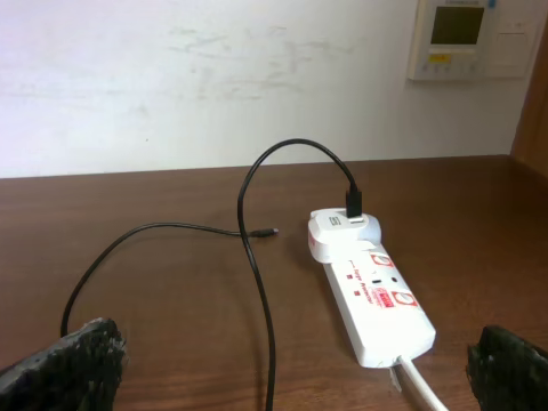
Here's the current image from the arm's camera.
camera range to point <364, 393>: 26.4 cm
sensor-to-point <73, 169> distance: 59.7 cm
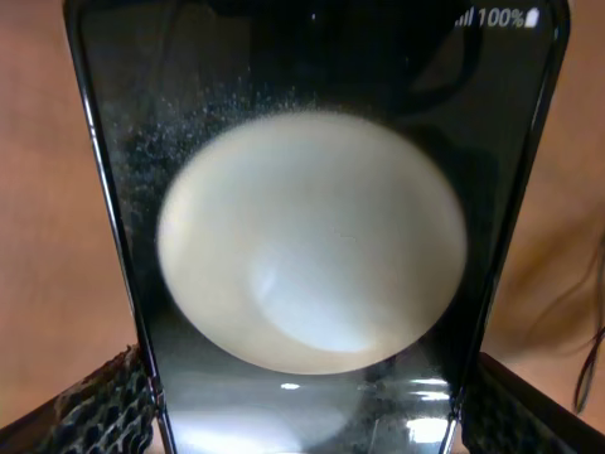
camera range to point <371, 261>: 7.9 cm
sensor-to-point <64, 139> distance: 20.0 cm
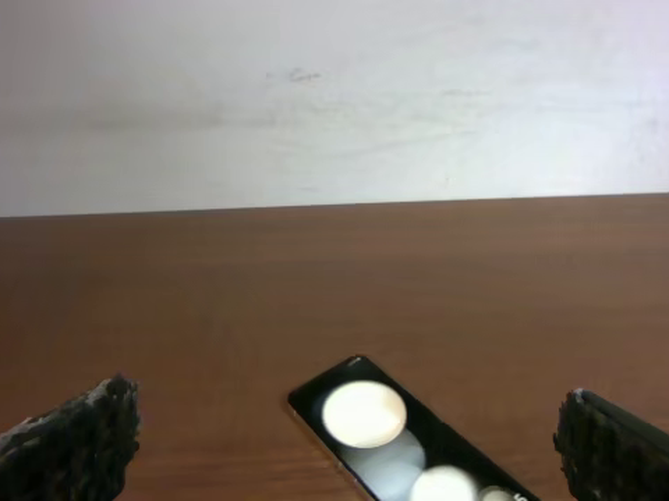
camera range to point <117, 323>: 42.1 cm
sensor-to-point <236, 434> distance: 30.5 cm
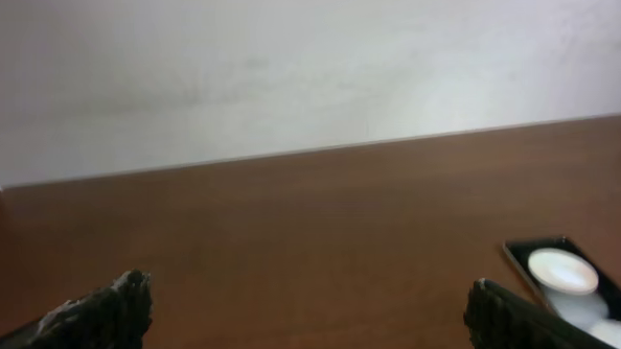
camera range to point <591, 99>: 63.6 cm
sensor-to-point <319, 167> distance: 58.3 cm
